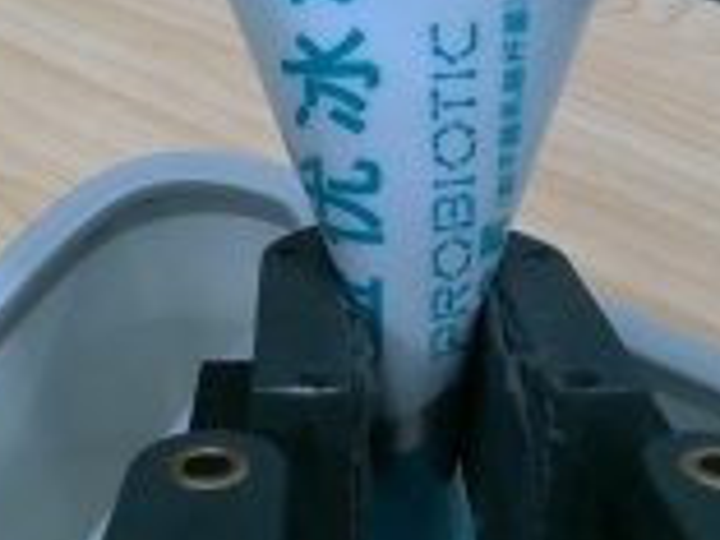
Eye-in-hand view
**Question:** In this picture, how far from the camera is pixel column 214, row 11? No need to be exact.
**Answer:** approximately 33 cm

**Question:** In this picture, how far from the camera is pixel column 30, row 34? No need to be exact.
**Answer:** approximately 33 cm

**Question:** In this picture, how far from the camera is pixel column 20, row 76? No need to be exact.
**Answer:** approximately 31 cm

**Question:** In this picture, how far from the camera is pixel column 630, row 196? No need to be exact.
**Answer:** approximately 29 cm

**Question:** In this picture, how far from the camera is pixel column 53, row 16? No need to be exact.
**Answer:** approximately 33 cm

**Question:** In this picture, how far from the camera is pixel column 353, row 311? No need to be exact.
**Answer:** approximately 9 cm

